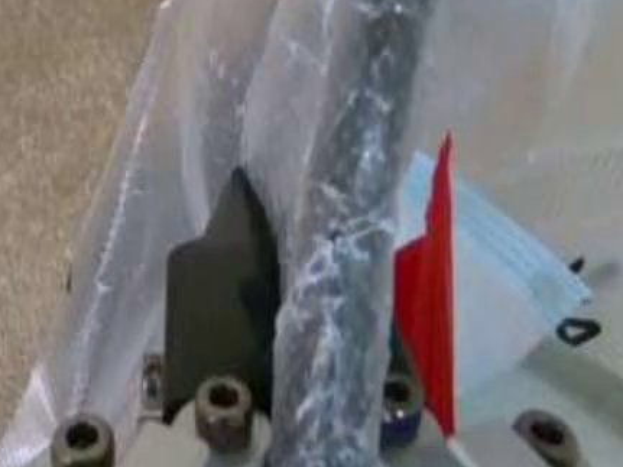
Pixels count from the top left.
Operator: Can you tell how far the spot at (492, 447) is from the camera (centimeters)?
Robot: 9.2
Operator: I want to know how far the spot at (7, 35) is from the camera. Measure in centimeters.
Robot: 46.0
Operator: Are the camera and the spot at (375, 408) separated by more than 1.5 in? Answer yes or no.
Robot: yes
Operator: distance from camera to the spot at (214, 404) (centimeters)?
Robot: 10.1
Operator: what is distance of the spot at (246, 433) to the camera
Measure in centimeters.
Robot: 9.8
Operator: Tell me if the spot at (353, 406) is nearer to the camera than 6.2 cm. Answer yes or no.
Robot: no
